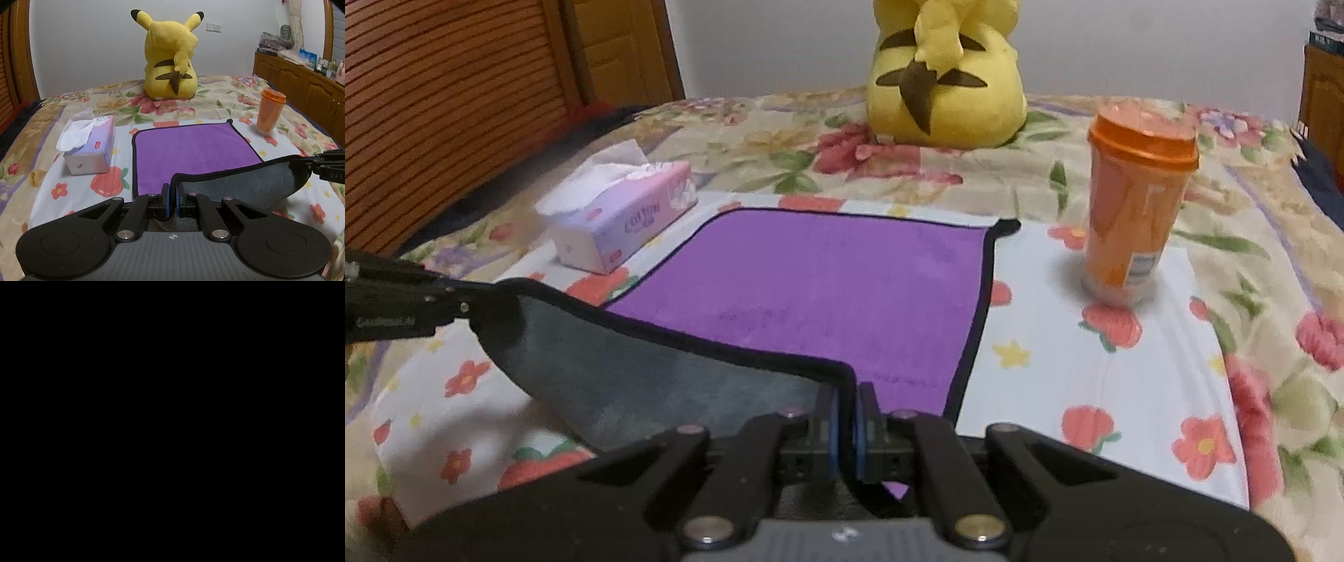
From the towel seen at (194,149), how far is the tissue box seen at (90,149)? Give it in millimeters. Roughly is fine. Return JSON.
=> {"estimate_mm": 228}
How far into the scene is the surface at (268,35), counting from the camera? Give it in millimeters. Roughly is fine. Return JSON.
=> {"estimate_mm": 1250}
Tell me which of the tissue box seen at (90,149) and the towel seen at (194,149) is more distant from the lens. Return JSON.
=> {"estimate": "towel"}
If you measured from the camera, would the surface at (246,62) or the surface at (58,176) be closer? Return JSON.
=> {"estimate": "surface at (58,176)"}
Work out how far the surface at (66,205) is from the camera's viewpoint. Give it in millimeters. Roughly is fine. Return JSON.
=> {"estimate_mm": 238}
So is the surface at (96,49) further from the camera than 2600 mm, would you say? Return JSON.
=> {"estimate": false}
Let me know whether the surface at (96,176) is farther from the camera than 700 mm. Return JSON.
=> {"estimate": false}
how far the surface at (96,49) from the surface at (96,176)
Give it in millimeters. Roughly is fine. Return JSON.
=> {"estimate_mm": 1521}
